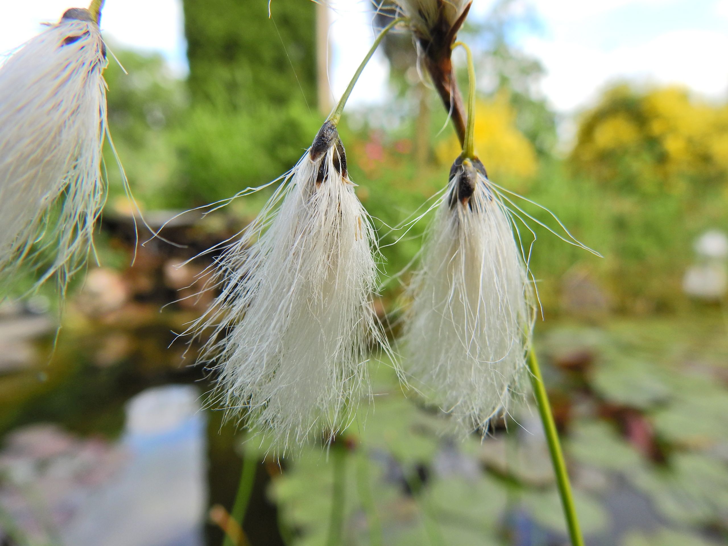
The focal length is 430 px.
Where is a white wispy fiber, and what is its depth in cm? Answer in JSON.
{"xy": [296, 306], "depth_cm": 5.7}
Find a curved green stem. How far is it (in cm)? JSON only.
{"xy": [470, 104], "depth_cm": 5.3}
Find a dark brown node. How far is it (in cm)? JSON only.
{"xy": [465, 181], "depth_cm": 5.7}
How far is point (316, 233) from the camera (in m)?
0.055
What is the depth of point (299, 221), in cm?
5.6
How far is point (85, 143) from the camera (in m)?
0.057
